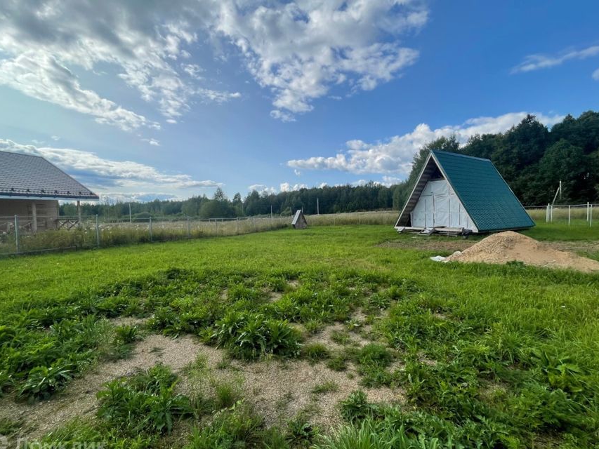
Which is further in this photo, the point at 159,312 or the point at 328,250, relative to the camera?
the point at 328,250

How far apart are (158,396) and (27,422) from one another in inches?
38.4

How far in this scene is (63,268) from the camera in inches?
265

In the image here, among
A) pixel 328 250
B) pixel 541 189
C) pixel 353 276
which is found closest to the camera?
pixel 353 276

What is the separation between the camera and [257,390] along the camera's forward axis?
2.33 m

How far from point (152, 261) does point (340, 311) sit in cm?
634

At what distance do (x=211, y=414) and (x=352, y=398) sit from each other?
1133mm

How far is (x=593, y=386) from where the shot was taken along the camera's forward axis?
2159mm

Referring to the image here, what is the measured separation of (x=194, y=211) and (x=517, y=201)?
62541 mm

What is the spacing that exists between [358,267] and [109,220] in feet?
51.5

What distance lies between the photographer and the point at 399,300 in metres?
4.42

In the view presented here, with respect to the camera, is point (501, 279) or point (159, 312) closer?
point (159, 312)

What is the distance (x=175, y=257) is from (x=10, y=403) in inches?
254

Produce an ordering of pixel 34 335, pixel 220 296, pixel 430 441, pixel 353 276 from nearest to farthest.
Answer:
pixel 430 441 < pixel 34 335 < pixel 220 296 < pixel 353 276

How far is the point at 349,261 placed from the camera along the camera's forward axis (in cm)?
765

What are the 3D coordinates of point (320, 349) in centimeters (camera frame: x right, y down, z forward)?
(23, 141, 294)

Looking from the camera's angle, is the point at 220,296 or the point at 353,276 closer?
the point at 220,296

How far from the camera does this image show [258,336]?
309 cm

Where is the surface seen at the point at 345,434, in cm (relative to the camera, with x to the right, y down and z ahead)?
(28, 130, 161)

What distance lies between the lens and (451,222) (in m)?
14.6

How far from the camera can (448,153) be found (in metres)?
15.4

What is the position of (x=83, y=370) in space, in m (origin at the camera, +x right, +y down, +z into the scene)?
(-2.16, 1.46, 2.50)

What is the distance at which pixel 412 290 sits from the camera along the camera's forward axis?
485 cm
